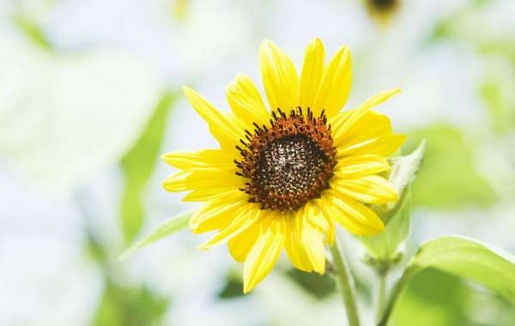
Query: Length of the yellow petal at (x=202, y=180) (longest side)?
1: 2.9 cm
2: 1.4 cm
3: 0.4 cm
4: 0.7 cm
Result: 1
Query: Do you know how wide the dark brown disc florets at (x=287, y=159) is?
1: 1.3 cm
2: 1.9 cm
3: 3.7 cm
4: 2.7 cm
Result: 3
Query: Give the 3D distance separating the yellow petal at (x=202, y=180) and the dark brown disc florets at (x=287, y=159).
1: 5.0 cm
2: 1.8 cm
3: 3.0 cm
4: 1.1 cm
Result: 1
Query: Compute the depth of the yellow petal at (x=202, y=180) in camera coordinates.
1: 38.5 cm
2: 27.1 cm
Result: 1
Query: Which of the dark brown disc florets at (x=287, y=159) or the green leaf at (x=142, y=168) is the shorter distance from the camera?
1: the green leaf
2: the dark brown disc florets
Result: 2
